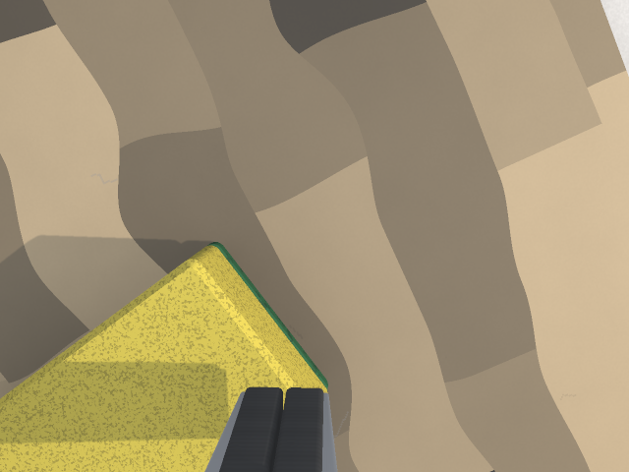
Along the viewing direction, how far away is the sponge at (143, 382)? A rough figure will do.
It's roughly 6 inches from the lens.
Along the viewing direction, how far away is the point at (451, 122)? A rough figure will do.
It's roughly 7 inches from the lens.
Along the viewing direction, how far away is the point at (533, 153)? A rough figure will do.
It's roughly 7 inches from the lens.
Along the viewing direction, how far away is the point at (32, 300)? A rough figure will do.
It's roughly 8 inches from the lens.
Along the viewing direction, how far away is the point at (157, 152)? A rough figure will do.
It's roughly 7 inches from the lens.
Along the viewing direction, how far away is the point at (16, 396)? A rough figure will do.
It's roughly 6 inches from the lens.
